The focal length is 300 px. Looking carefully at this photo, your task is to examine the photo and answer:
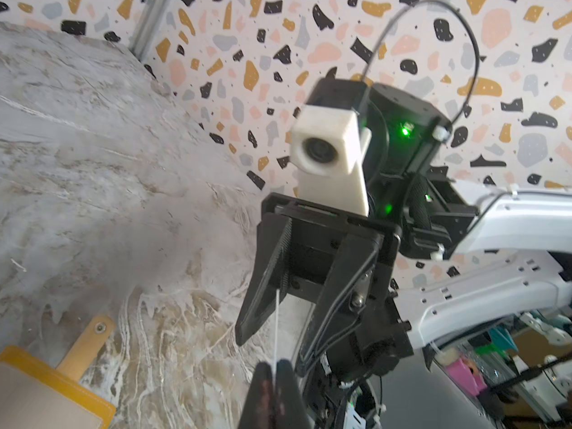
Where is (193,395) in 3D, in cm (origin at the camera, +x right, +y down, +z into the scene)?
(-10.1, 18.4, 33.4)

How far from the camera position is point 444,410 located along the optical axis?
2.194ft

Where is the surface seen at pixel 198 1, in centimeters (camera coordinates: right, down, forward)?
(-20.9, -47.4, 70.9)

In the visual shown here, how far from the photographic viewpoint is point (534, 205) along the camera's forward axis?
1.067ft

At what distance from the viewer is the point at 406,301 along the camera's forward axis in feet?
1.435

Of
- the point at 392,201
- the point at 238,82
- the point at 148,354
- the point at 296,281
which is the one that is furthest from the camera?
the point at 238,82

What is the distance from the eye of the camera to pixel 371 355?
440 mm

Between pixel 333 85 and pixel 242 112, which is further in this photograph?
pixel 242 112

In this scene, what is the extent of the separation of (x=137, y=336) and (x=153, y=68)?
0.701 meters

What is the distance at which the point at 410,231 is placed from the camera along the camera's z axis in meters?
0.284

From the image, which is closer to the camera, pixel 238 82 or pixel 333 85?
pixel 333 85

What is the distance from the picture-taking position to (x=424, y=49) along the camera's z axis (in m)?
0.624

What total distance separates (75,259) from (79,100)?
11.77 inches

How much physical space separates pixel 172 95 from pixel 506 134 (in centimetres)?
73.0

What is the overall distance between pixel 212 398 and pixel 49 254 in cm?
23.1

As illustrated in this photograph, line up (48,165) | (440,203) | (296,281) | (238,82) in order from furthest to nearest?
1. (238,82)
2. (48,165)
3. (440,203)
4. (296,281)

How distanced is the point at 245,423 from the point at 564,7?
789 mm

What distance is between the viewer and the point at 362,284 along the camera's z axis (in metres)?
0.205

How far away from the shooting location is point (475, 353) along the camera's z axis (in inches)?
34.78

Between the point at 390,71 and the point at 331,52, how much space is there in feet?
0.432

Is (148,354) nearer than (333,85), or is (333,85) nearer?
(333,85)

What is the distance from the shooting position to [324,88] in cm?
17.1

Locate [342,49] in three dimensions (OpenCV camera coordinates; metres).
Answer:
(0.121, -0.336, 0.664)
